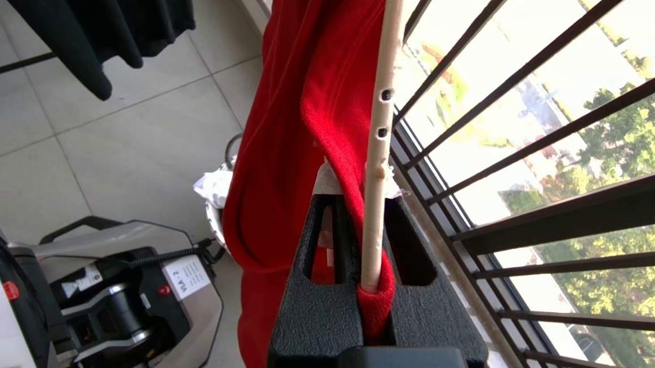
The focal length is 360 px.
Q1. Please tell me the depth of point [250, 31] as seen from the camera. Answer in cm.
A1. roughly 155.5 centimeters

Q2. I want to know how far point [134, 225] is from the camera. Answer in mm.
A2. roughly 1051 millimeters

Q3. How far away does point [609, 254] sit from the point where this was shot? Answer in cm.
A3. roughly 69.1 centimeters

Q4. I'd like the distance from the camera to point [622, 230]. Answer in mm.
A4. roughly 645 millimeters

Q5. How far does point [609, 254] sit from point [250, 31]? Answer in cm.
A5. roughly 144.9 centimeters

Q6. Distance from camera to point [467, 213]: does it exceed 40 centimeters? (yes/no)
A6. yes

